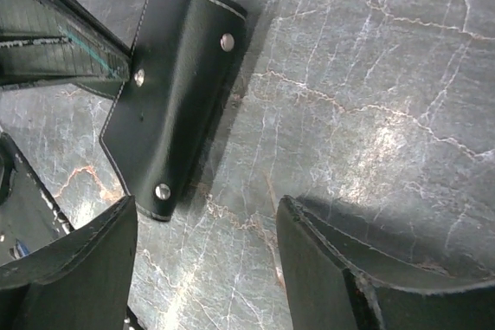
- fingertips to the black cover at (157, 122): 5.3 centimetres
